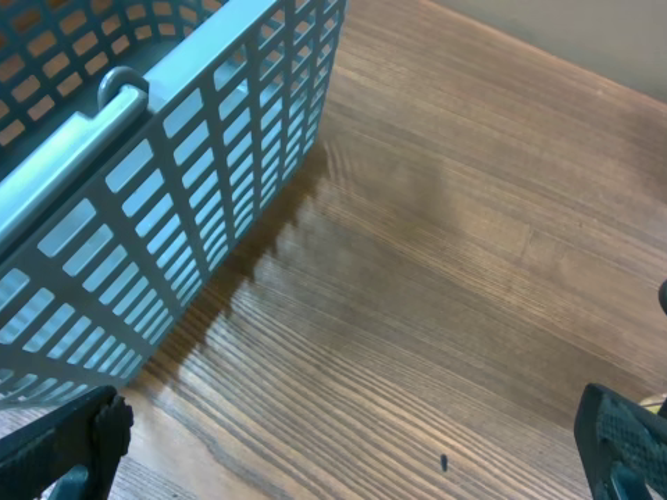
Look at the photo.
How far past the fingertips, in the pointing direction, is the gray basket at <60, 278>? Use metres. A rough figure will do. 0.10 metres
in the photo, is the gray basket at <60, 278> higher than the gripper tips yes
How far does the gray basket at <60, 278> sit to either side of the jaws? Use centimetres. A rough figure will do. left: 13 centimetres
